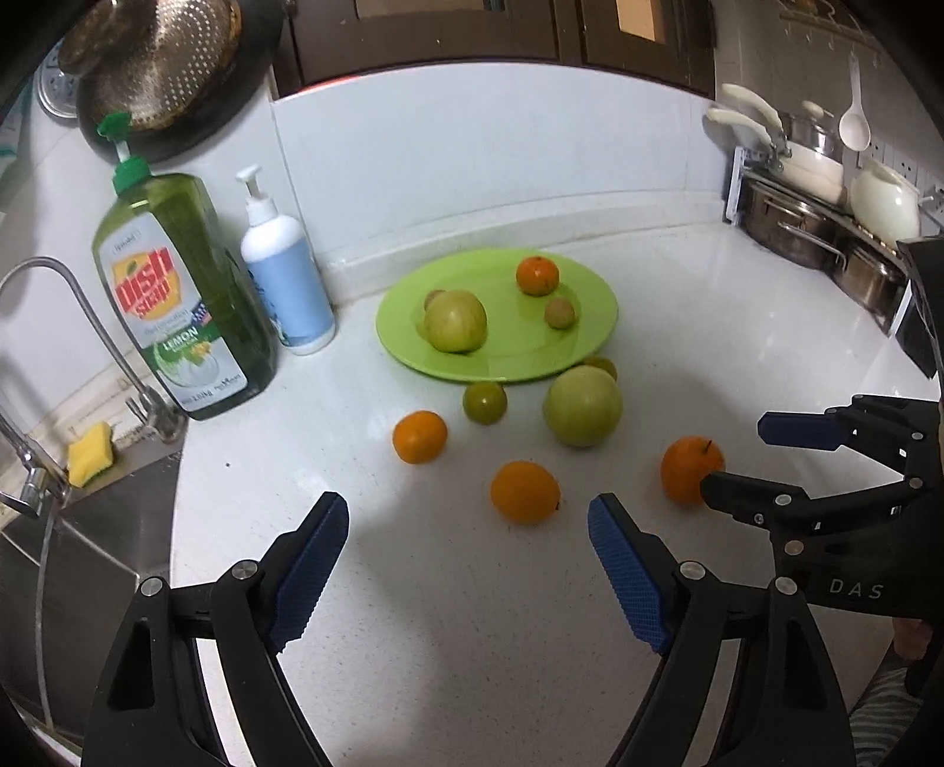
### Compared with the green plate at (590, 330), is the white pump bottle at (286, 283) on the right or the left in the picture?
left

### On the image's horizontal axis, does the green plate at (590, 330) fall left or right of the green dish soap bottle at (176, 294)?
right

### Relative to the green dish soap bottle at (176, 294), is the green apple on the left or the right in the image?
right

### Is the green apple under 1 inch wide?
no

